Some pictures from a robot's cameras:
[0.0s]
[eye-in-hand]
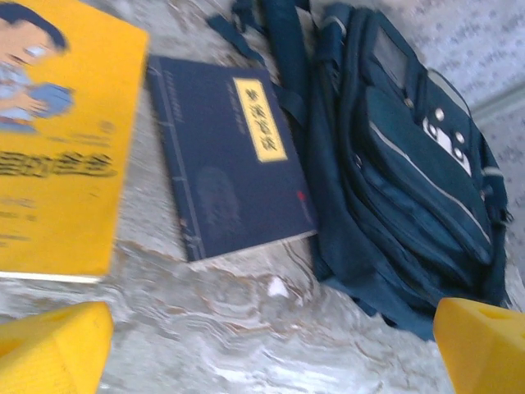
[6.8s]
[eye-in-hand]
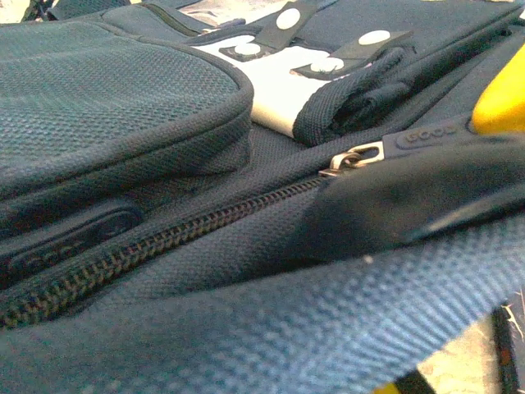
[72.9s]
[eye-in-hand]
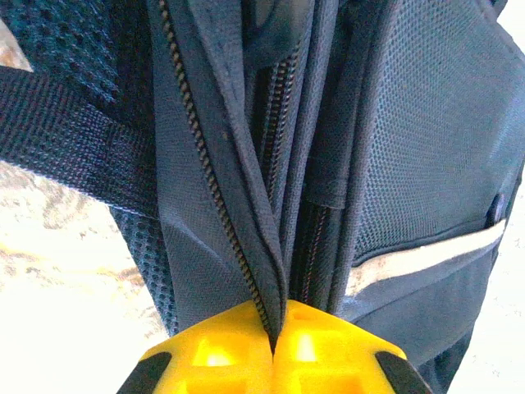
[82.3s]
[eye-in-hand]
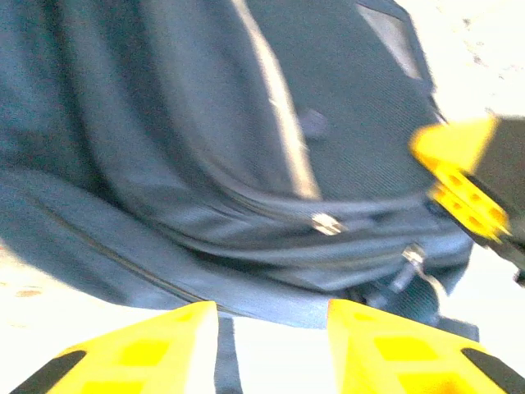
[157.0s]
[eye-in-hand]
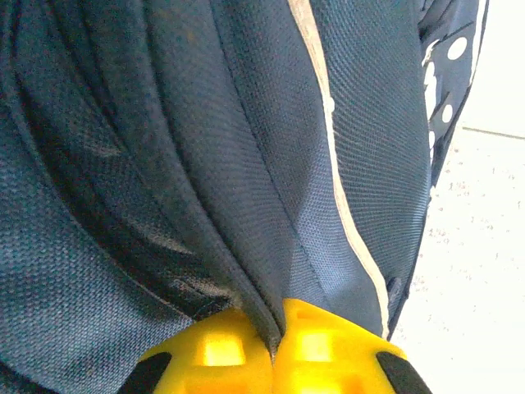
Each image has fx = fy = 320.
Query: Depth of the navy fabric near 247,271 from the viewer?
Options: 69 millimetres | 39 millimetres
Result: 69 millimetres
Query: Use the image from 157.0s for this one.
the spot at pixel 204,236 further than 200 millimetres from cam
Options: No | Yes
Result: No
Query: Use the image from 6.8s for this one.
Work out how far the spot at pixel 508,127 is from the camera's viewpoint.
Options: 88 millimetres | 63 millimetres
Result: 63 millimetres
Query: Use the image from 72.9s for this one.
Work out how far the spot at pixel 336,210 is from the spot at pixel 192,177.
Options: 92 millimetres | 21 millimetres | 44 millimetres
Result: 44 millimetres
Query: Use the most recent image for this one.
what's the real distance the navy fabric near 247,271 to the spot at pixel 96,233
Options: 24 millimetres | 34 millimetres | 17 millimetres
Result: 34 millimetres
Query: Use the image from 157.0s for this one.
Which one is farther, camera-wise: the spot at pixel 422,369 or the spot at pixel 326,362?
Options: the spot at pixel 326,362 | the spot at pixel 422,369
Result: the spot at pixel 422,369
